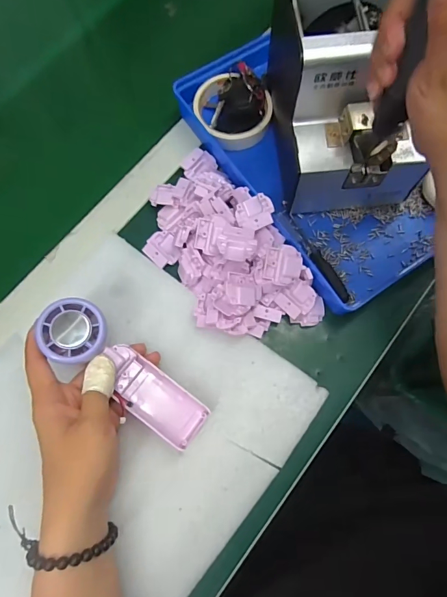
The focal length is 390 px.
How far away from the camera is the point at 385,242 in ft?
1.367

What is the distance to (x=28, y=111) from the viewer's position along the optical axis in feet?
1.772

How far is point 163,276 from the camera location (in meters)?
0.406

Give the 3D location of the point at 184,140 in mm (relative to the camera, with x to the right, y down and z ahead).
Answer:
(-46, -186, 464)

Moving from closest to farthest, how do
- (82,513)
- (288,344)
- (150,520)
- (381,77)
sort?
1. (381,77)
2. (82,513)
3. (150,520)
4. (288,344)

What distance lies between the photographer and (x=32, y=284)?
410mm

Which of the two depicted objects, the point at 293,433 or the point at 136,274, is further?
the point at 136,274

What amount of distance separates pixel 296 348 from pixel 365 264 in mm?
114

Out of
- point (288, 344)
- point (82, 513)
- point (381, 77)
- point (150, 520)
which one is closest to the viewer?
point (381, 77)

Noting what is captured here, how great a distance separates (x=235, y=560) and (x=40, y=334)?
254 millimetres

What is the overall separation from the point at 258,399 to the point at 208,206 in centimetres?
20.1

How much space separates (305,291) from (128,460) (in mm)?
230

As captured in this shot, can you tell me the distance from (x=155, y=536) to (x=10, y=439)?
174 mm

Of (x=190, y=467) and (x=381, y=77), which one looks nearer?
(x=381, y=77)

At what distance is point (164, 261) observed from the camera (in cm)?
41.2

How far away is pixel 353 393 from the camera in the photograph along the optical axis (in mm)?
376

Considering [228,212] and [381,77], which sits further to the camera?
[228,212]

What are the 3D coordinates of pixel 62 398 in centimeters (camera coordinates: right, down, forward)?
(-13.2, 8.2, 32.3)

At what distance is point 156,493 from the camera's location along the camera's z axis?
35.3cm

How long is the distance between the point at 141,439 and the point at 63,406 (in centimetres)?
8.5

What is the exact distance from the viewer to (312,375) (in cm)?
38.7

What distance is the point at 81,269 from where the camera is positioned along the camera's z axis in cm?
41.3

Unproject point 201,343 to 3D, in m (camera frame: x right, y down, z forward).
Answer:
(-0.022, 0.043, 0.384)
